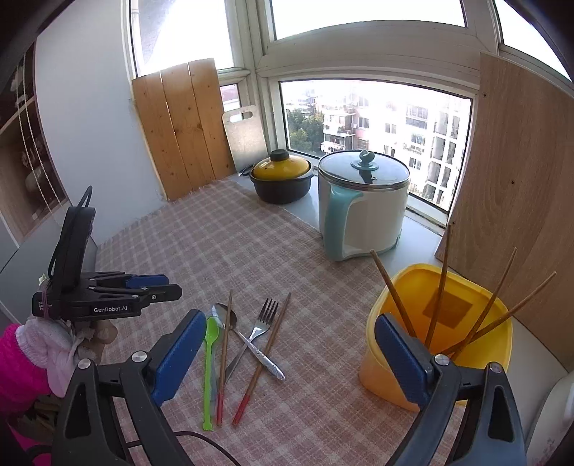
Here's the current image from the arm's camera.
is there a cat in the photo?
no, there isn't
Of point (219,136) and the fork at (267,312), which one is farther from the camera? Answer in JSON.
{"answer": "point (219,136)"}
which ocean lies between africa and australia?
the indian ocean lies between them.
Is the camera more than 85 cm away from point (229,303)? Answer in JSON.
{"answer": false}
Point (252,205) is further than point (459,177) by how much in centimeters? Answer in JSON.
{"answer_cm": 20.5}
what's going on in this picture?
a robot gripper is reaching over a surface by a window with some utensils, pots and a yellow container on it, while a person holds another black gripper at the left.
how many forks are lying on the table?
there's one fork.
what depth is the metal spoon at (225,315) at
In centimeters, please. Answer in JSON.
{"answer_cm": 32.7}
